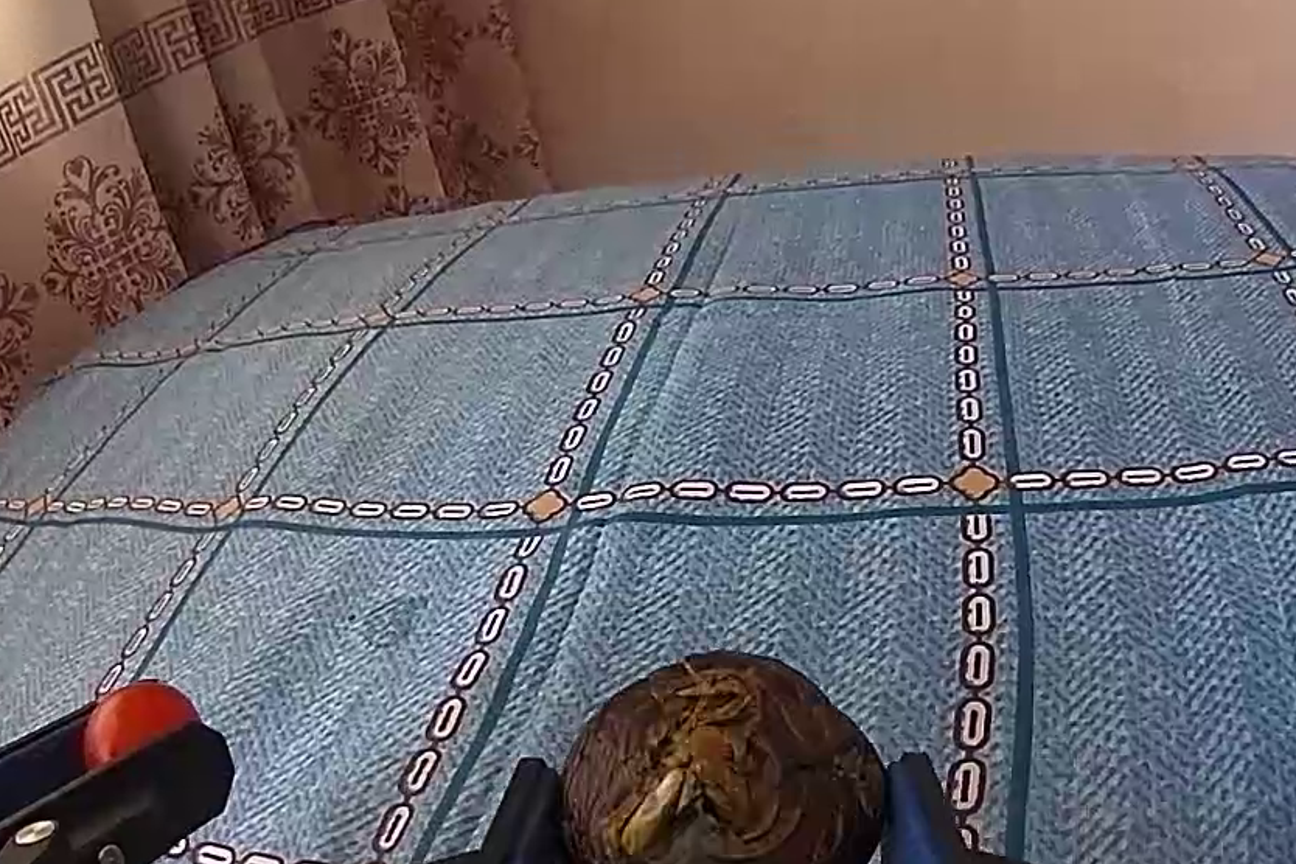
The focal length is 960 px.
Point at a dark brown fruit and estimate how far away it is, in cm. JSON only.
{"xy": [723, 824], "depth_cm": 10.5}
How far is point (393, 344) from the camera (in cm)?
38.0
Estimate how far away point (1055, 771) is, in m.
0.188
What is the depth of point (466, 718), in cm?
22.9
